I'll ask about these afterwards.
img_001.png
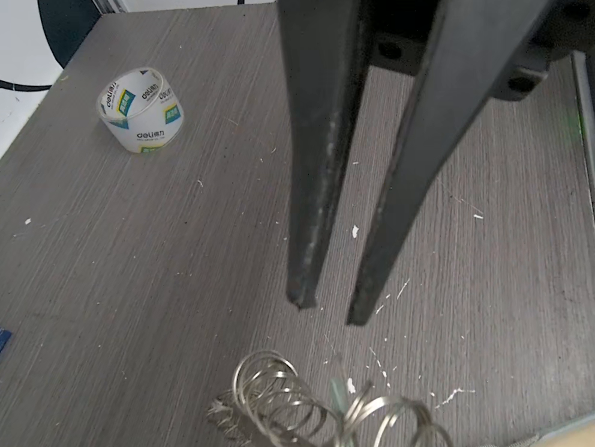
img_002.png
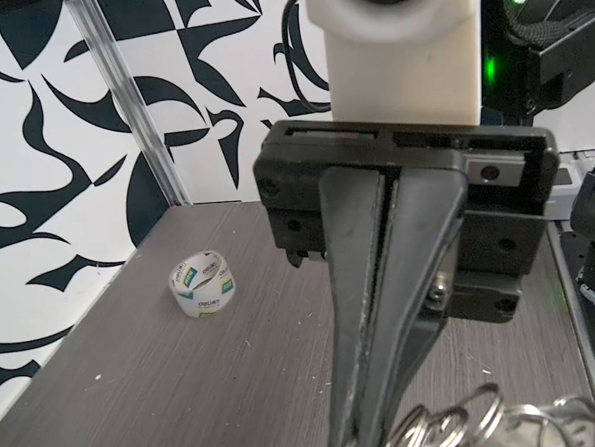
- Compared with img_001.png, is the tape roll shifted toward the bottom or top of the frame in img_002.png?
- bottom
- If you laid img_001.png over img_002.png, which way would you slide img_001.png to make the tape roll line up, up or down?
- down
